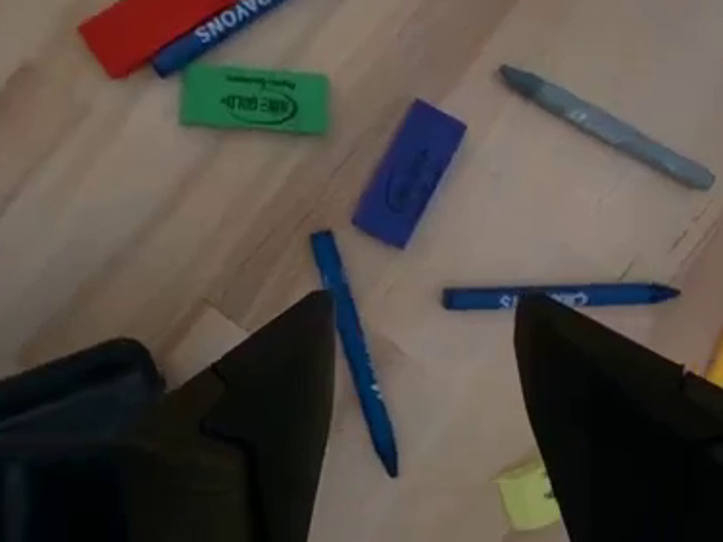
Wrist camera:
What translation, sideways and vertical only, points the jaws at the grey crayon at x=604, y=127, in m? Slide 0.071 m to the right and 0.010 m up.
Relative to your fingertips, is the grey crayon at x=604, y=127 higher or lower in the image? The grey crayon at x=604, y=127 is higher in the image.
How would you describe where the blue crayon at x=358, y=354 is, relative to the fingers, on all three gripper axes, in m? The blue crayon at x=358, y=354 is 0.017 m to the left, 0.061 m down and 0.088 m forward.
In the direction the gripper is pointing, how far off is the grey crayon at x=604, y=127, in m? 0.125 m.
